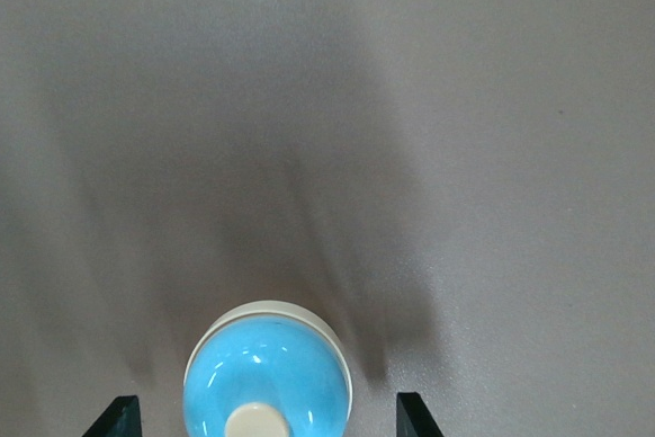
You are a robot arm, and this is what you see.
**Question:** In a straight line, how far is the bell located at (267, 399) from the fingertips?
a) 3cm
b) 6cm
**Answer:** a) 3cm

